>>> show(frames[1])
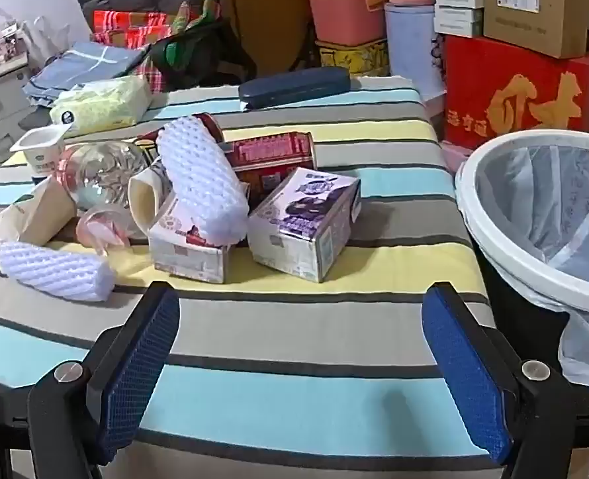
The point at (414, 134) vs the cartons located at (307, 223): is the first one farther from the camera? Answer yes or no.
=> Yes.
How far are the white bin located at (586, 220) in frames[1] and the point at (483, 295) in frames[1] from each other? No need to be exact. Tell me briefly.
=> 26 centimeters or so.
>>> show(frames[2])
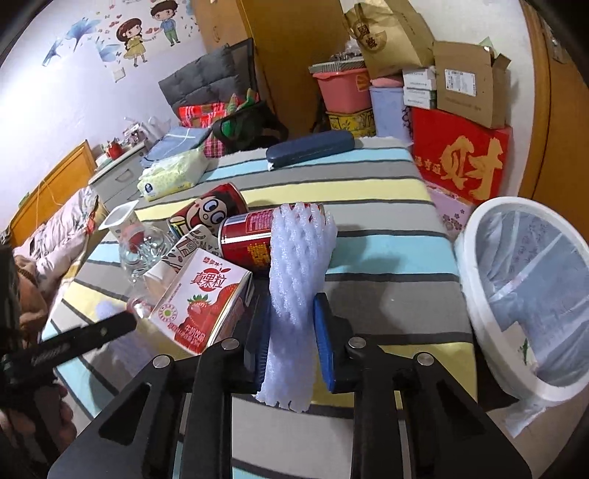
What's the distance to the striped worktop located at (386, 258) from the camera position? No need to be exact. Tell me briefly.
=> About 18 centimeters from the camera.
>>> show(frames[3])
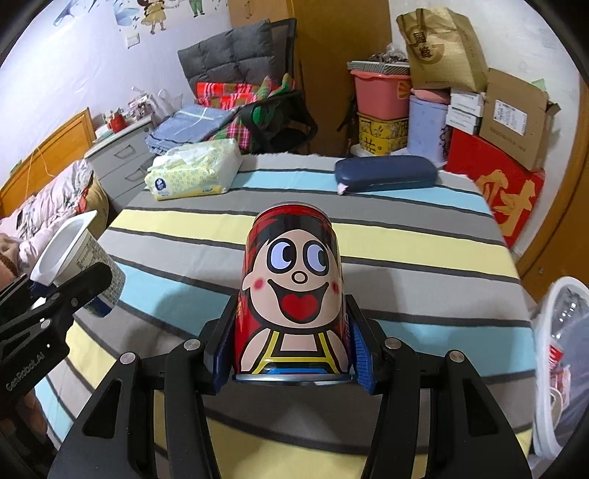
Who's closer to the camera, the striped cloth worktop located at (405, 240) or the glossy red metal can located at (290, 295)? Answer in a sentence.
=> It looks like the glossy red metal can is nearer.
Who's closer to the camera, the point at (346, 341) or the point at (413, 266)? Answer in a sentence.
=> That would be the point at (346, 341).
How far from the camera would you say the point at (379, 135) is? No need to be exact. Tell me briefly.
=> Depth: 83 centimeters.
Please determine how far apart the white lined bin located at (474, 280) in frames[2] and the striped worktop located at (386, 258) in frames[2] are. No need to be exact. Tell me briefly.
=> About 8 centimeters apart.
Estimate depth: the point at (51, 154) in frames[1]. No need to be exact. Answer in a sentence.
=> Its depth is about 37 centimeters.
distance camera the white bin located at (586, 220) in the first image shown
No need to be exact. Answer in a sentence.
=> The camera is 37 centimeters from the white bin located at (586, 220) in the first image shown.
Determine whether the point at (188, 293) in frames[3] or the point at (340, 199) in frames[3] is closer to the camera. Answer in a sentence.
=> It looks like the point at (188, 293) in frames[3] is nearer.
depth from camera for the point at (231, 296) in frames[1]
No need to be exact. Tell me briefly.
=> Somewhere near 25 centimeters.
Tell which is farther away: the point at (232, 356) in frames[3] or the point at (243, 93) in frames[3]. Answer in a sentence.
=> The point at (243, 93) in frames[3] lies farther out.
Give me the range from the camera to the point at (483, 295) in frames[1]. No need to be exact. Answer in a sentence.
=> The point at (483, 295) in frames[1] sits about 22 centimeters away.
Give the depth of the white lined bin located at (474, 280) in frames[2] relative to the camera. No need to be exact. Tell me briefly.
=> Approximately 13 centimeters.
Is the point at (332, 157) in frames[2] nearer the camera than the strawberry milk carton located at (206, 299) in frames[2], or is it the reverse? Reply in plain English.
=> The strawberry milk carton located at (206, 299) in frames[2], I think.
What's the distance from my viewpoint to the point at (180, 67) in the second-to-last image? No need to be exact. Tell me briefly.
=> 109 centimeters from the camera.
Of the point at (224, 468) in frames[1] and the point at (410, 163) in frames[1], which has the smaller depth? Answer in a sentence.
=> The point at (224, 468) in frames[1] is closest.
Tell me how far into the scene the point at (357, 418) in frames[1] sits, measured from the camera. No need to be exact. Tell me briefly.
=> Maybe 18 centimeters.
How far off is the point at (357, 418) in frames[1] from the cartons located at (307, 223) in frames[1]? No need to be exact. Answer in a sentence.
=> My estimate is 11 centimeters.
